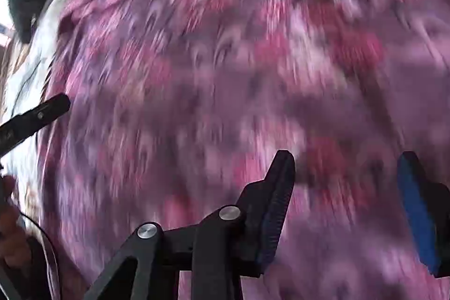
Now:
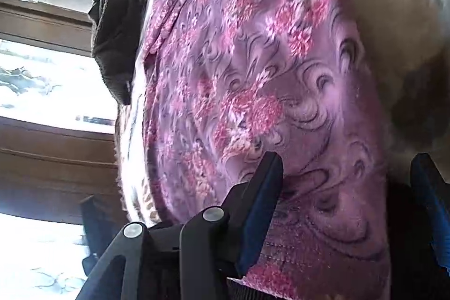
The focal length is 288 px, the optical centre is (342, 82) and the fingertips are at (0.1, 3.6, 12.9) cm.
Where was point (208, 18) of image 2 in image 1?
[190, 69]
